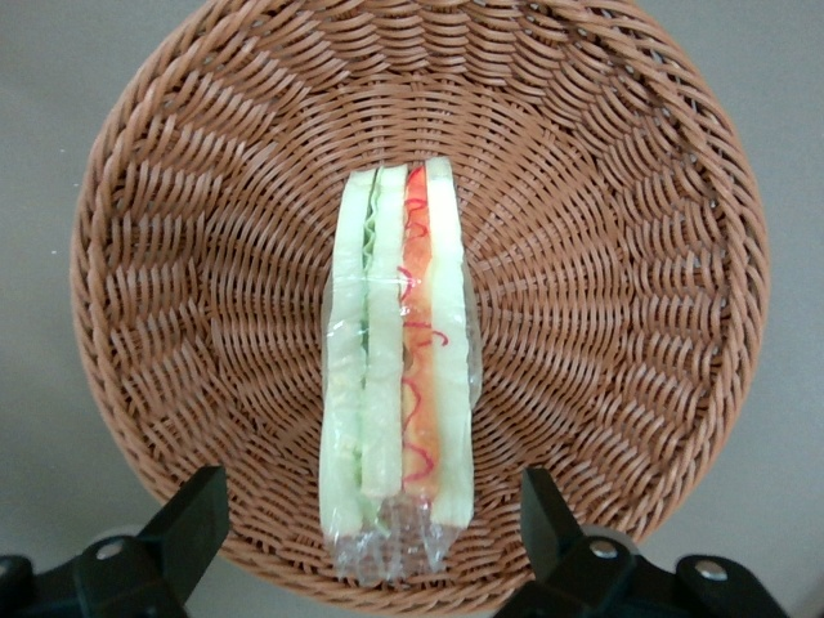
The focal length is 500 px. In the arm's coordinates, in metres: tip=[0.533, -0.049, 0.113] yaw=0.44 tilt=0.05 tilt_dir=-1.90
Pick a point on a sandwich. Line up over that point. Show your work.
Sandwich: pixel (393, 348)
Spot straight below the gripper: (378, 475)
Error right in the picture ≈ 0.005 m
Error up in the picture ≈ 0.039 m
Picture right, in the arm's axes = (cos(yaw), sin(yaw)) = (cos(0.44), sin(0.44)) = (0.905, 0.426)
Picture up, in the arm's axes = (-sin(yaw), cos(yaw)) = (-0.426, 0.905)
Move = error right × picture right + error up × picture up = 0.005 × (0.905, 0.426) + 0.039 × (-0.426, 0.905) = (-0.012, 0.037) m
Goal = tip + move = (0.533, -0.049) + (-0.012, 0.037) = (0.521, -0.012) m
Distance to move = √((-0.012)² + 0.037²) = 0.039 m
Already lined up (within 0.02 m)? 0.039 ≥ 0.02, so no
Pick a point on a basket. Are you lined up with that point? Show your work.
Basket: pixel (618, 258)
Spot straight below the gripper: (378, 475)
Error right in the picture ≈ 0.110 m
Error up in the picture ≈ 0.062 m
Picture right, in the arm's axes = (cos(yaw), sin(yaw)) = (cos(0.44), sin(0.44)) = (0.905, 0.426)
Picture up, in the arm's axes = (-sin(yaw), cos(yaw)) = (-0.426, 0.905)
Move = error right × picture right + error up × picture up = 0.110 × (0.905, 0.426) + 0.062 × (-0.426, 0.905) = (0.073, 0.103) m
Goal = tip + move = (0.533, -0.049) + (0.073, 0.103) = (0.606, 0.054) m
Distance to move = √(0.073² + 0.103²) = 0.126 m
Lined up (within 0.02 m)? 0.126 ≥ 0.02, so no
